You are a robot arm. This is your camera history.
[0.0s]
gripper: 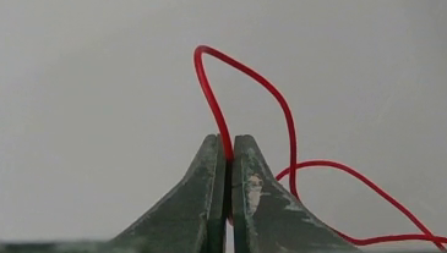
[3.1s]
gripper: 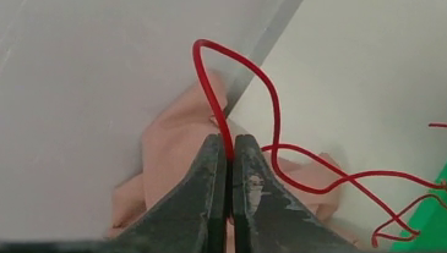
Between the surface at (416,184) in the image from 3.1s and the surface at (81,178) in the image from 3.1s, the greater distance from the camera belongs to the surface at (81,178) in the image from 3.1s.
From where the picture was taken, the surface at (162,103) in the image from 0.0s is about fifty-nine centimetres away.
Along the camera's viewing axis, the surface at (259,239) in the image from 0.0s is eight centimetres out.
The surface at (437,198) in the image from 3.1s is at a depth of thirty-four centimetres.
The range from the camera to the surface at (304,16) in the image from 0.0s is sixty-one centimetres.
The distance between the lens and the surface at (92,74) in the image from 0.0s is fifty-eight centimetres.
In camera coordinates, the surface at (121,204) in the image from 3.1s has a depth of fifty-four centimetres.
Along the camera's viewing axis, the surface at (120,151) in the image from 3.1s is fifty-two centimetres out.
